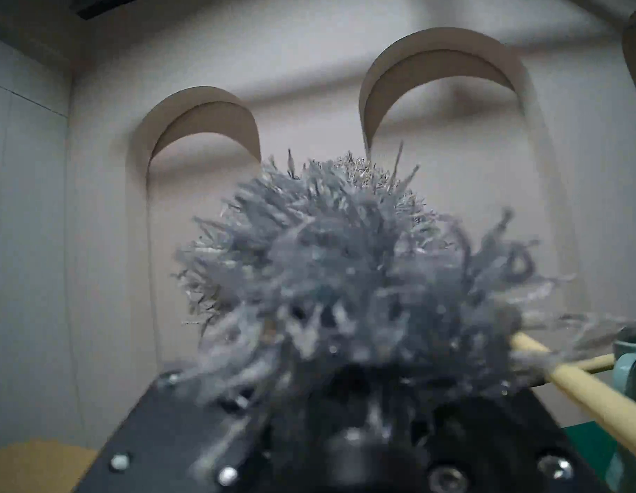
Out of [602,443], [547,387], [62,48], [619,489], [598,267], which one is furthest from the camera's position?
[62,48]

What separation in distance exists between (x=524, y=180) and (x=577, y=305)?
1.992ft

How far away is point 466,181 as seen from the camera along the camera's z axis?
1534mm

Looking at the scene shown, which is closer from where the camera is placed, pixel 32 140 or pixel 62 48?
pixel 32 140

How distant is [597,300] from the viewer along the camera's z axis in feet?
3.954

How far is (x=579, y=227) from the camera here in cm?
123.9

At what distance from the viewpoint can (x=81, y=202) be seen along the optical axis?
180.5 centimetres

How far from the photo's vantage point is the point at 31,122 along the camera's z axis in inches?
62.62

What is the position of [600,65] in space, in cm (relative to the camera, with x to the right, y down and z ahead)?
(128.3, -81.3, 123.5)

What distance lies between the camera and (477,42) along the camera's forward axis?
1.450 meters

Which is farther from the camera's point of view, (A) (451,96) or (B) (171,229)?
(B) (171,229)

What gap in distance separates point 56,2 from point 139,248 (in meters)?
1.556

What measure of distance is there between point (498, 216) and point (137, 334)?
1.870 metres

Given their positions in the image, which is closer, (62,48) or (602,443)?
(602,443)

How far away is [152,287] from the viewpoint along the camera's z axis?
74.59 inches

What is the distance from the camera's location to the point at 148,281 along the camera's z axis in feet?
6.154

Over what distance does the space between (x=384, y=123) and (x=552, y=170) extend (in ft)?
2.682

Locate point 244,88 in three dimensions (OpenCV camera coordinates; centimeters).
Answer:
(-37.5, -78.2, 164.0)

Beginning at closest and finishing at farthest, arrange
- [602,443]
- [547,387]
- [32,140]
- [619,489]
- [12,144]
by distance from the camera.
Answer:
[619,489] → [602,443] → [547,387] → [12,144] → [32,140]

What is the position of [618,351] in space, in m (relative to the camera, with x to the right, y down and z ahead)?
(0.343, 0.127, 0.330)

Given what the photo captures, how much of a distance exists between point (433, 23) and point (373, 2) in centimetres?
32.6

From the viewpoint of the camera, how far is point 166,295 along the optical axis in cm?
186.9

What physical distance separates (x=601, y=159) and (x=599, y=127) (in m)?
0.150
